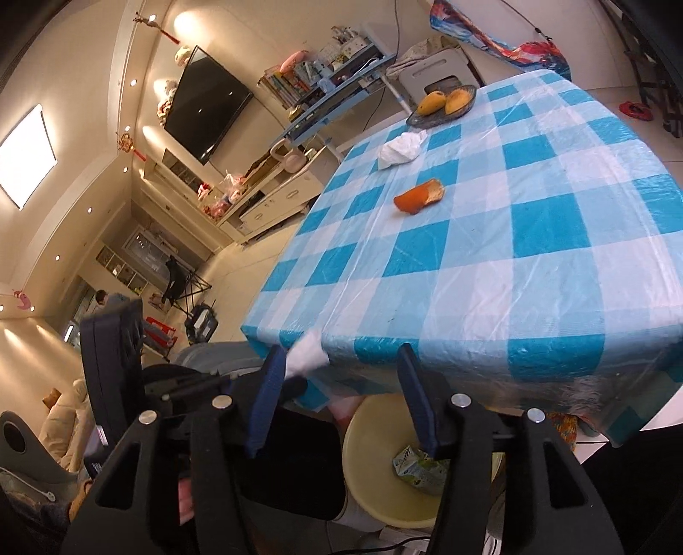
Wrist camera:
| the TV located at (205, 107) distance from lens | 162.8 cm. |
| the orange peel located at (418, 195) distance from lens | 23.5 cm. |
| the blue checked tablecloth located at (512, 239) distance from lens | 14.7 cm. |
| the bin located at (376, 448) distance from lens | 35.8 cm. |
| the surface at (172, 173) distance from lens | 278.2 cm. |
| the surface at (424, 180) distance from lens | 27.4 cm. |
